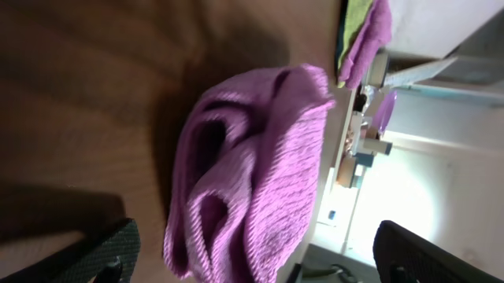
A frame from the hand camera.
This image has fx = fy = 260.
Q: How big is the gap between the gripper tips and the purple cloth @ (247, 158)? In inches, please. No need to be exact. Spell it out.
A: One inch
